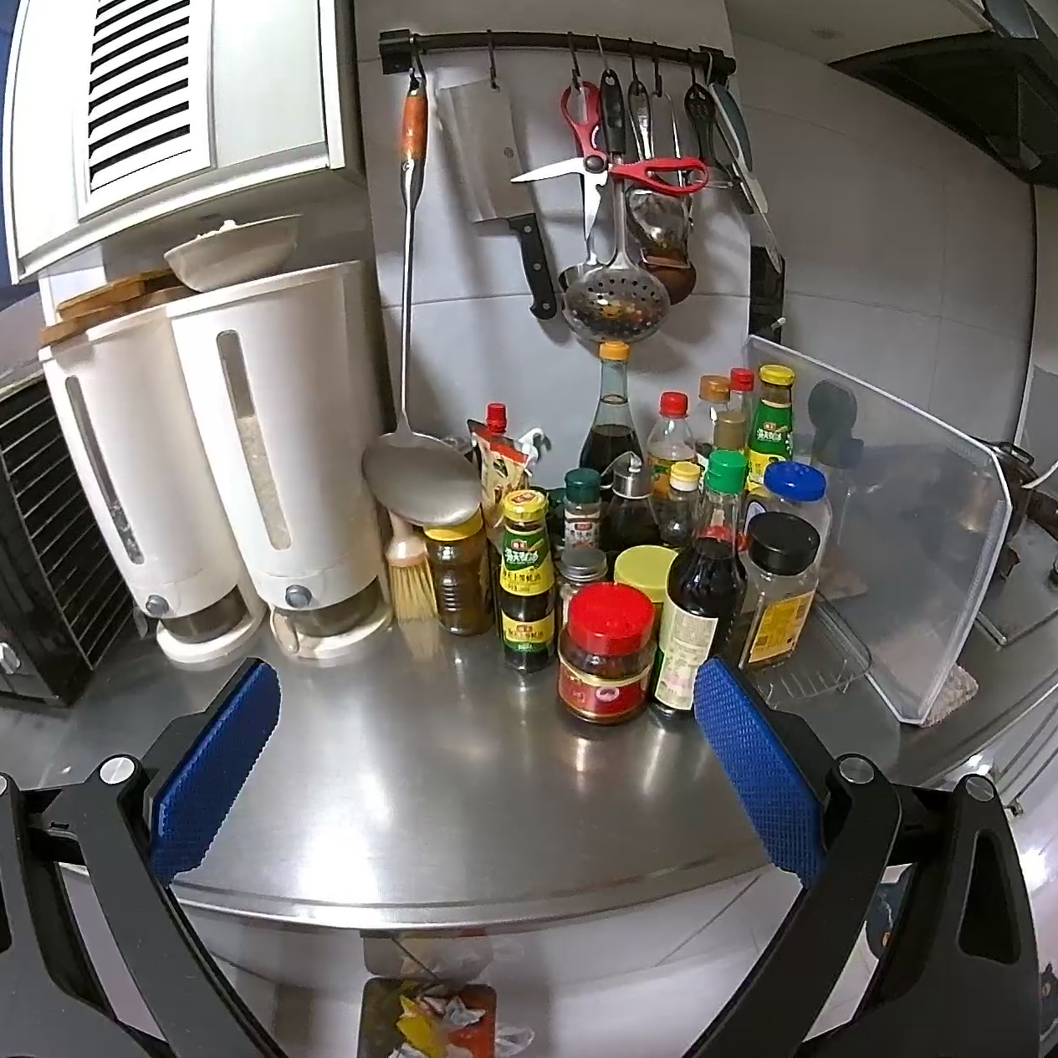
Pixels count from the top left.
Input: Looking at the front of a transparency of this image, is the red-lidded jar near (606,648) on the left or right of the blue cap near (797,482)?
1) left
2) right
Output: 1)
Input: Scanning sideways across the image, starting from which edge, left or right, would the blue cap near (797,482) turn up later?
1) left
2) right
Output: 1)
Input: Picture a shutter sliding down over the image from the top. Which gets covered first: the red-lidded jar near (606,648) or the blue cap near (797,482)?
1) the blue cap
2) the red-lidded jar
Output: 1)
